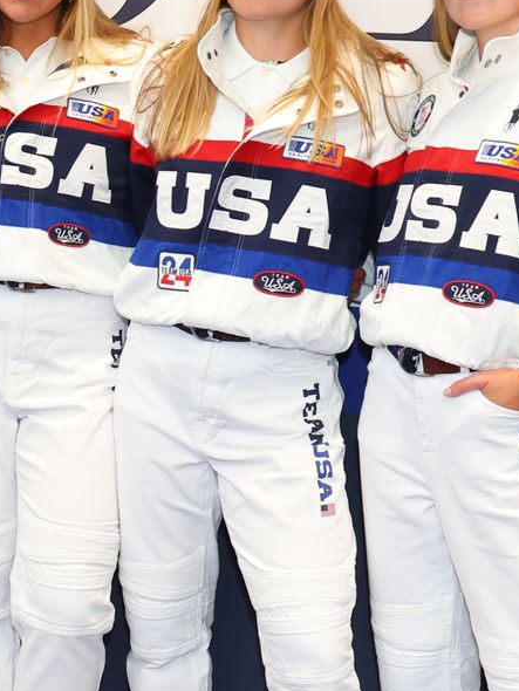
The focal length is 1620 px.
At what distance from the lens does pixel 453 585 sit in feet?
9.16

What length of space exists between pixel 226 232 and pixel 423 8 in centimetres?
62

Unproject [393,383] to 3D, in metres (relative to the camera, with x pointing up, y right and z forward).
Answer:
(-0.06, 0.22, 2.74)

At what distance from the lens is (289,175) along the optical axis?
276 centimetres

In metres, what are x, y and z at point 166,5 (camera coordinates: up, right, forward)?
(0.66, -0.18, 3.17)

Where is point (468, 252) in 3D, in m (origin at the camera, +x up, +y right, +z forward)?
(0.15, 0.33, 2.64)

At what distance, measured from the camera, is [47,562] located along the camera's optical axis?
115 inches

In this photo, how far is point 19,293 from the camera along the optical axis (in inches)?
114

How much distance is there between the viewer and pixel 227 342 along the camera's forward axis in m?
2.78

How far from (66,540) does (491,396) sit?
83cm

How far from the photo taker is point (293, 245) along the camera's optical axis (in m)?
2.76

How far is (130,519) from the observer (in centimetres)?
290

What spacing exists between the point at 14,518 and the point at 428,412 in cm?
83

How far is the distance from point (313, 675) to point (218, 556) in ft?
1.38

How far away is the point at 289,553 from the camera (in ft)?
9.17

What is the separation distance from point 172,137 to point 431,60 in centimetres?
54

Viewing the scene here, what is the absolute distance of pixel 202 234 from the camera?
9.12ft

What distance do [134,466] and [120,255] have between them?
39cm
